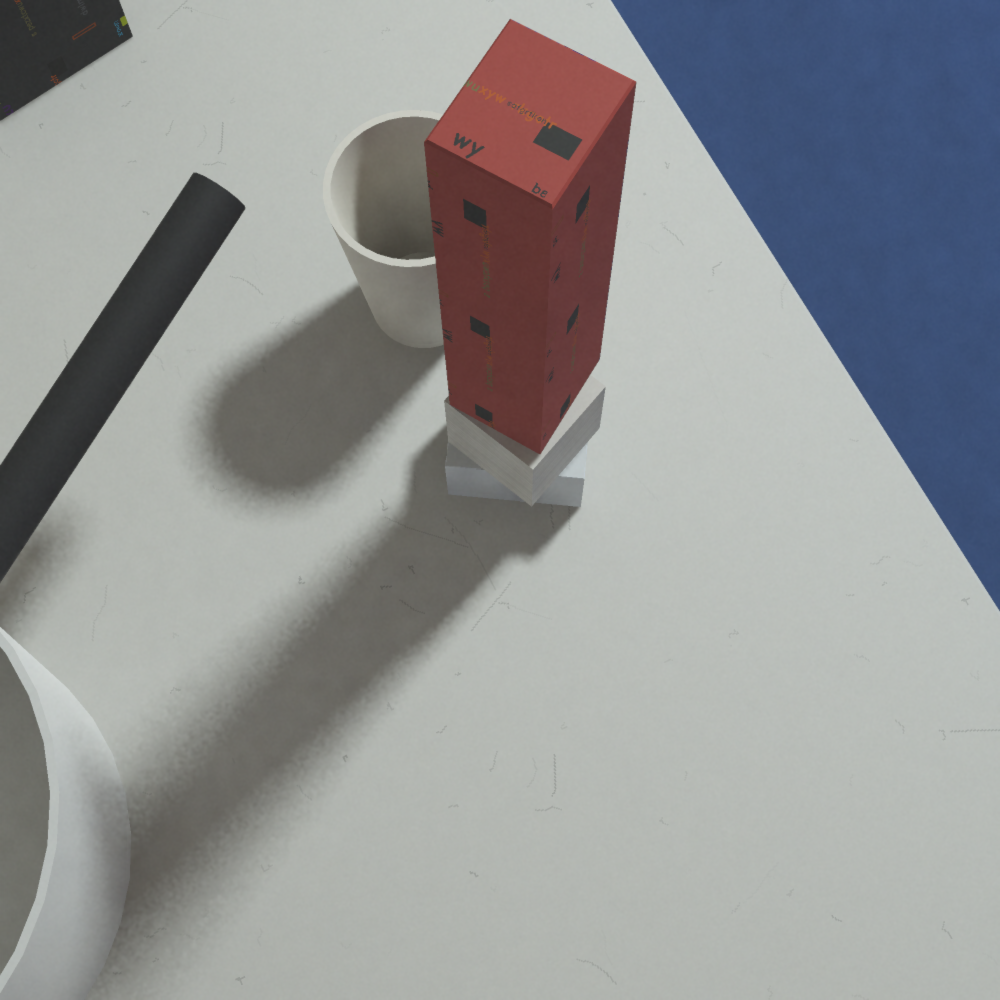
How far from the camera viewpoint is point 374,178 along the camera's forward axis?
63.8 cm

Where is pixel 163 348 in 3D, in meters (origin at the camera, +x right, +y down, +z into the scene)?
(-0.148, -0.067, 0.686)

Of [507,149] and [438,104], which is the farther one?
[438,104]

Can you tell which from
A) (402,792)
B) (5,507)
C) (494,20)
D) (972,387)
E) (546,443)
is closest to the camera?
(5,507)

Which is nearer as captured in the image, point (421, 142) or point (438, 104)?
point (421, 142)

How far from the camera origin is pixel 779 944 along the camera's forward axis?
604 mm

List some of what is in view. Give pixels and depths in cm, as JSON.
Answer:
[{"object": "box", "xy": [527, 228], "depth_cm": 42.7}]

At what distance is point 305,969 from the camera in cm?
60.2

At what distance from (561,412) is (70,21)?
30.8 cm

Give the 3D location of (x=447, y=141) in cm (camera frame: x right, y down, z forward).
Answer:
(-1.4, -9.5, 41.5)

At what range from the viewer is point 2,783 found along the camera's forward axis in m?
0.62

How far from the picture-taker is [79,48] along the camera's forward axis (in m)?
0.72

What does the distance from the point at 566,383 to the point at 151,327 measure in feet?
0.48

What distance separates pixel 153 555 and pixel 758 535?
0.25m

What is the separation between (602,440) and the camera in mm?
671

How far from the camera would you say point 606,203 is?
465 millimetres

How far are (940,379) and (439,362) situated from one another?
45.8 centimetres

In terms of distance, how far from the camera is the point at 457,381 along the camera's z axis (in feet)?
1.85
